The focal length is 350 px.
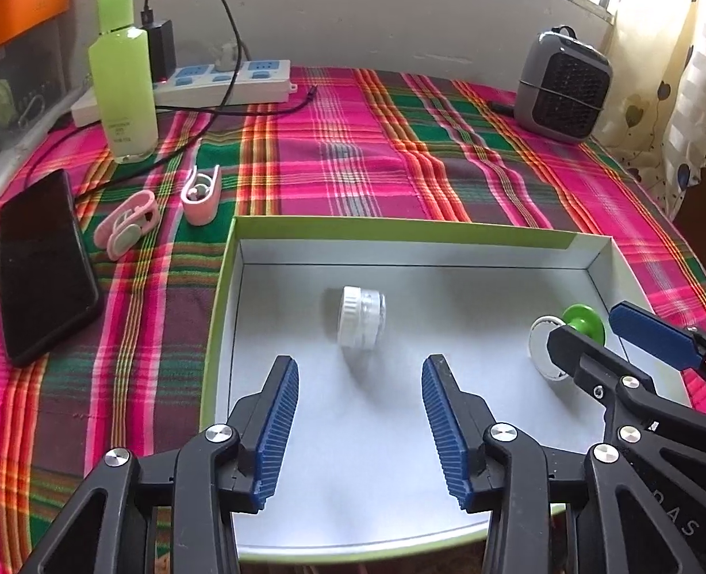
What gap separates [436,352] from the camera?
171 millimetres

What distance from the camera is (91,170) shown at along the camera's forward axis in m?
0.231

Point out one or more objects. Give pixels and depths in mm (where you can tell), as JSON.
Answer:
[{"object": "shallow box", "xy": [406, 235], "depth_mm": 183}, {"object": "dark phone", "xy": [46, 267]}, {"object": "small white jar", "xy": [361, 316], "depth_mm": 151}, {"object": "plaid cloth", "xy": [417, 160], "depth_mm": 266}]

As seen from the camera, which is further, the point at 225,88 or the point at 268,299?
the point at 225,88

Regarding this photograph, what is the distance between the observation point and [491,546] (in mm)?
49

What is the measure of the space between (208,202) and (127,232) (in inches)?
2.13

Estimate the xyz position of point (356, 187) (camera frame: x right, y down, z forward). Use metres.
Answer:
(0.003, -0.070, 0.243)

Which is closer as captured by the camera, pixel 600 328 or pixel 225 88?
pixel 600 328

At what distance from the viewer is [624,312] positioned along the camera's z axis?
0.467ft

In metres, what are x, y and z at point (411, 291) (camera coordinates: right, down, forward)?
(0.032, 0.003, 0.192)

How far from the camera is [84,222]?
0.195m

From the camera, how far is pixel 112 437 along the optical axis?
124mm

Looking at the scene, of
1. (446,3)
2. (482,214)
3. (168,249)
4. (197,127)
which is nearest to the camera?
(168,249)

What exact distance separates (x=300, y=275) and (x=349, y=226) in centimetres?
3.9

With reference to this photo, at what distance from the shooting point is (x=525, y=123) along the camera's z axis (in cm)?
35.7

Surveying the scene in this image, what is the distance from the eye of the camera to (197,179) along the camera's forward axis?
21.5 centimetres

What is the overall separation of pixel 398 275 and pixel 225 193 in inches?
5.08

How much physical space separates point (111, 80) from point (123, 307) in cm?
17.1
